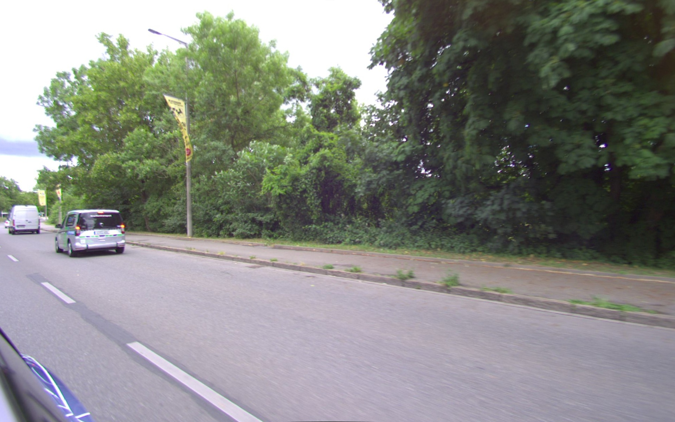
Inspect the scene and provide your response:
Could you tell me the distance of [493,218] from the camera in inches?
380

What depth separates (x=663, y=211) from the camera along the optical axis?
9251 millimetres

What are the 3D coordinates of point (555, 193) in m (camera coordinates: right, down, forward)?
(6.11, -0.42, 9.58)

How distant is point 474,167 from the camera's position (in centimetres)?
954

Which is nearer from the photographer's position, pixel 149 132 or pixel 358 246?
pixel 358 246

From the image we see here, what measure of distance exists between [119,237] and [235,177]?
18.7 feet

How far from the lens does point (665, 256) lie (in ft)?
27.0

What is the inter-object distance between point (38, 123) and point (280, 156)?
25588 mm

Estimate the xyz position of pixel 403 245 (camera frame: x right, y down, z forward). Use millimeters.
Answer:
(2381, 1182, 11800)

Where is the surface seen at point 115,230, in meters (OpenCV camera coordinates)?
(-7.91, 0.72, 12.82)

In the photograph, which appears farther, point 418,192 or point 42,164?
point 42,164

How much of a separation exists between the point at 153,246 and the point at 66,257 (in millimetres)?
4370

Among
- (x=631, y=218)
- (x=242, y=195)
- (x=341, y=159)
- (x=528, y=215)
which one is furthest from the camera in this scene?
(x=242, y=195)

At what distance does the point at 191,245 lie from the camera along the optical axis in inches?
597

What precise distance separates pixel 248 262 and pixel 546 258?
8.21 m

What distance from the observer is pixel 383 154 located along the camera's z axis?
38.6 feet

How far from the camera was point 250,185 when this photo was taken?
18.7 meters

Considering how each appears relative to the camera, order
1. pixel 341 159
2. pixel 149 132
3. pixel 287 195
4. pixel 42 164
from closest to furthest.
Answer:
1. pixel 341 159
2. pixel 287 195
3. pixel 149 132
4. pixel 42 164

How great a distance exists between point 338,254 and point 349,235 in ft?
7.79

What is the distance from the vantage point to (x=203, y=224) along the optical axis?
22.9 m

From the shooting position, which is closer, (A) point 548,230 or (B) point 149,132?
(A) point 548,230

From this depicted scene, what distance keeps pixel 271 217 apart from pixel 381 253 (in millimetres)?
7546

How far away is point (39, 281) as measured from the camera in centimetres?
788
